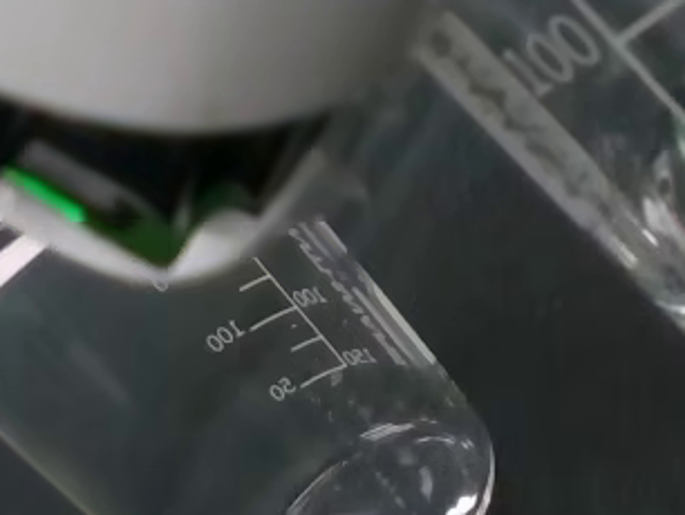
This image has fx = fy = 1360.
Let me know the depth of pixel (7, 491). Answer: 37.0 cm.
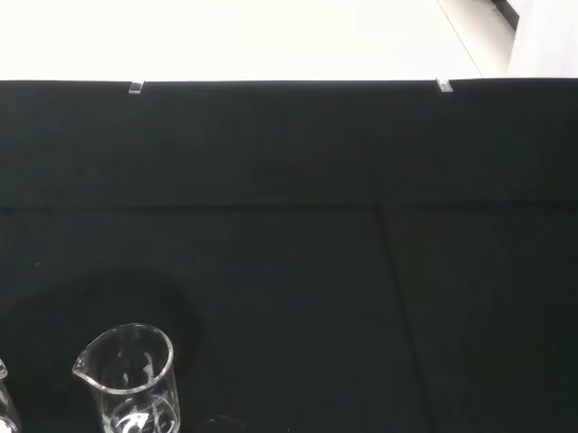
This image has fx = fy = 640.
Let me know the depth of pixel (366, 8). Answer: 262.4 cm.
